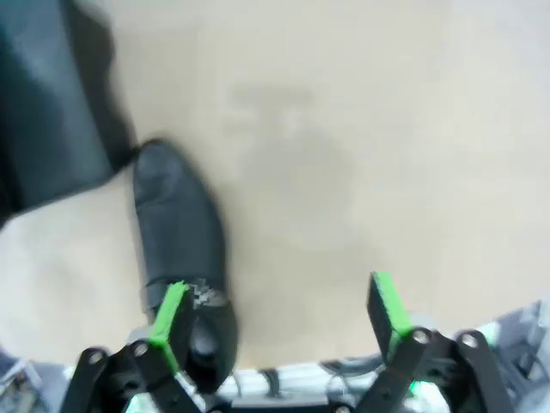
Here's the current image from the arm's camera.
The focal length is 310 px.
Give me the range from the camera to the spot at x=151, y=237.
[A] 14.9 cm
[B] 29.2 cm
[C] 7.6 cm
[B] 29.2 cm
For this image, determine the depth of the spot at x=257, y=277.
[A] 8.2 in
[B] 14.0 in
[B] 14.0 in
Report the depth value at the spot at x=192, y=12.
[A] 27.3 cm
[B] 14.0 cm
[A] 27.3 cm
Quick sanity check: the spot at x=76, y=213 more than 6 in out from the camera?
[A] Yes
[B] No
[A] Yes
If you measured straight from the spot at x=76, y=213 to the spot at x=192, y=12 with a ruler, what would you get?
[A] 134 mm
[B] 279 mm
[B] 279 mm
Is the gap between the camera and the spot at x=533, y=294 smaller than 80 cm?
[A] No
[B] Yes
[B] Yes
